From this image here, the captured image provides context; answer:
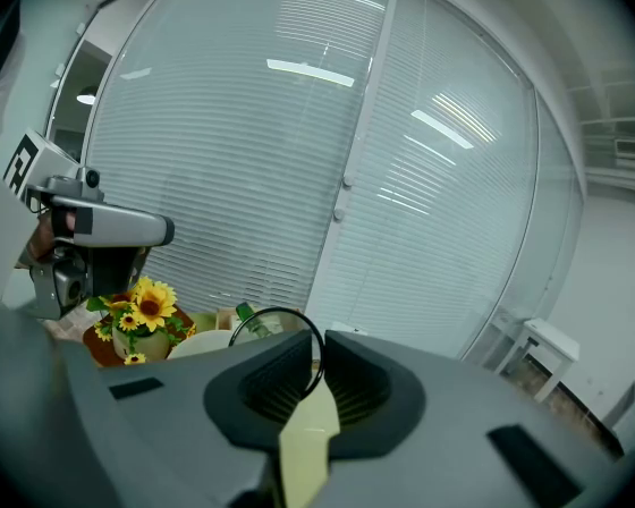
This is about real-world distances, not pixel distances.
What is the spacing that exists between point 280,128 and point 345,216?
1.010 feet

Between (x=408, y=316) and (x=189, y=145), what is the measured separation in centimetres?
98.6

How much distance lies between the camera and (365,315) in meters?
0.621

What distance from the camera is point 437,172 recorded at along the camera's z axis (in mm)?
463

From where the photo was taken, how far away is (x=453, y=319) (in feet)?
2.219

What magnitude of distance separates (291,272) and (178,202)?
42.2 centimetres

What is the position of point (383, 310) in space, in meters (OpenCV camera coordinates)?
(0.254, 0.218, 0.620)

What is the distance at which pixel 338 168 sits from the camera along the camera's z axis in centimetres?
44.4

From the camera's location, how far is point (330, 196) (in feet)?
1.540

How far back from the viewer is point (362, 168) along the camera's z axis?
447 millimetres

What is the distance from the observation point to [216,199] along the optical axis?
0.441 meters

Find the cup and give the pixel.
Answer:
[279,311]

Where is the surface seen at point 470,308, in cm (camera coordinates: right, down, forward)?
(76.0, 28.3, 66.8)

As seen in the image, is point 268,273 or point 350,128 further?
point 268,273

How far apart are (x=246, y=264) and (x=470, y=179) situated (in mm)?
842

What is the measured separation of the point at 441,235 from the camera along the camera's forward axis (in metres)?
0.535
